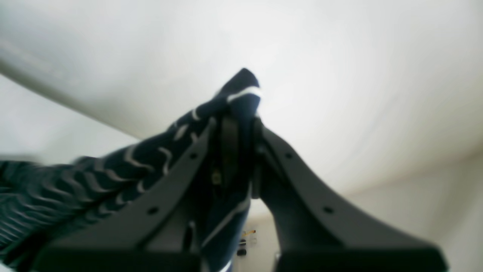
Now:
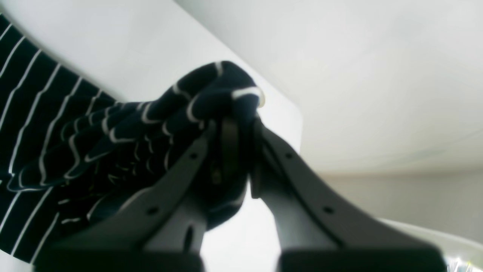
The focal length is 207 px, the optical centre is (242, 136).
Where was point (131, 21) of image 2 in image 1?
out of view
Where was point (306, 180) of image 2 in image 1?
on the gripper
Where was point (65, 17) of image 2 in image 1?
out of view
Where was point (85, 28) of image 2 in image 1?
out of view
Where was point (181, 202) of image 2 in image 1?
on the gripper
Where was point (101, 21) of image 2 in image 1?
out of view
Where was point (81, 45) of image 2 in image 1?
out of view
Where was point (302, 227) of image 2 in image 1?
on the gripper
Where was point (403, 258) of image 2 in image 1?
on the gripper
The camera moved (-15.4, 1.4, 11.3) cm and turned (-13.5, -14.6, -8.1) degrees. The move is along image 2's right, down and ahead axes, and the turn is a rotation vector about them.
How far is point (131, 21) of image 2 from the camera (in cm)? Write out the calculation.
In image 1: out of view, so can't triangulate
Depth by eye ≈ 38.0 cm
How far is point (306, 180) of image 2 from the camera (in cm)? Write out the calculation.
In image 1: it moves with the camera, so can't triangulate
Depth by eye ≈ 7.0 cm
